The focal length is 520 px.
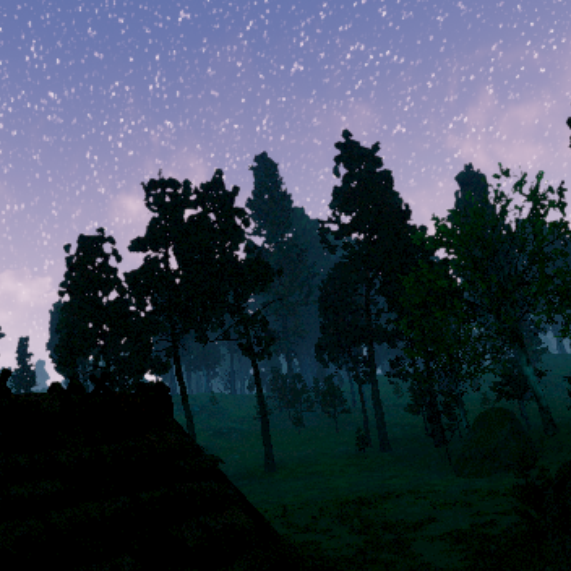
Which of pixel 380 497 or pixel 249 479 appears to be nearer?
pixel 380 497

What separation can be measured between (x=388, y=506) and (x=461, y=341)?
2709cm

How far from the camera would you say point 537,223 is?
141 ft

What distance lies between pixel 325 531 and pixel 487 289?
27.0 m

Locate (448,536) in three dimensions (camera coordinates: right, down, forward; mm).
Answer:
(7344, 11401, 23769)

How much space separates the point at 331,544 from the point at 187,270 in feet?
132

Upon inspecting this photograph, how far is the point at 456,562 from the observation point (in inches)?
770

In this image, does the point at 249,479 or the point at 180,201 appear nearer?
the point at 249,479

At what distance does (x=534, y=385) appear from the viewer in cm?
4540

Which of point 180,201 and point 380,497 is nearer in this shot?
point 380,497

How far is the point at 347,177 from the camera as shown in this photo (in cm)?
7336

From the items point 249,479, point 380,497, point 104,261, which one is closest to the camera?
point 380,497

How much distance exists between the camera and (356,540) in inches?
1001

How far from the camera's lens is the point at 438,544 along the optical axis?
2273 cm

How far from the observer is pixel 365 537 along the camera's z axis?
85.2 ft

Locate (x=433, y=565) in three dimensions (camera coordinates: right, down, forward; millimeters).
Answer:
(5446, 10371, 19280)

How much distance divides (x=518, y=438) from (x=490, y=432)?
2.03 m

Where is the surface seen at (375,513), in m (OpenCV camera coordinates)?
(5.44, 13.99, 31.81)

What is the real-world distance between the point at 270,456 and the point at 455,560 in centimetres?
4057

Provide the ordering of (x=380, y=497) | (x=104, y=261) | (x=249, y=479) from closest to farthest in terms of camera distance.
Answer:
(x=380, y=497) → (x=249, y=479) → (x=104, y=261)

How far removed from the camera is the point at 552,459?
129ft

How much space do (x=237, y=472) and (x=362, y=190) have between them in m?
40.1

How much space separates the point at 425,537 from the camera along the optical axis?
2433cm
